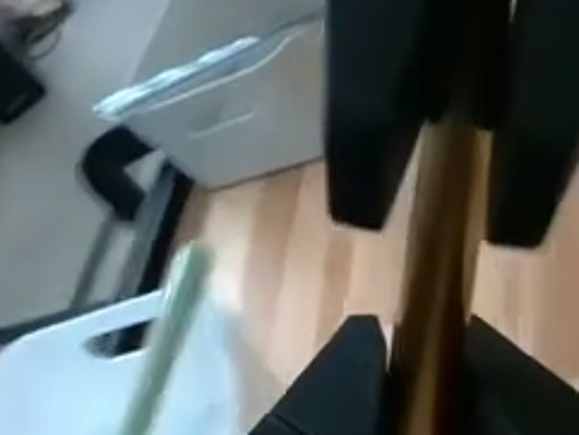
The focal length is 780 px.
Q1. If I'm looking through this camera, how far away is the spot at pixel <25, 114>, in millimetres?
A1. 3557 millimetres

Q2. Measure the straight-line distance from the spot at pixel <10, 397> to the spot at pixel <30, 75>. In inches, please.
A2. 132.6 inches

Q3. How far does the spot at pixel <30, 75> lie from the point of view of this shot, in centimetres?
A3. 351.9 centimetres

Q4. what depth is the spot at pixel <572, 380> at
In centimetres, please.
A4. 29.9 centimetres

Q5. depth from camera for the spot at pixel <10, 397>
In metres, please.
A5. 0.384 metres

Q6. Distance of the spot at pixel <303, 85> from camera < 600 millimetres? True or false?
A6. true

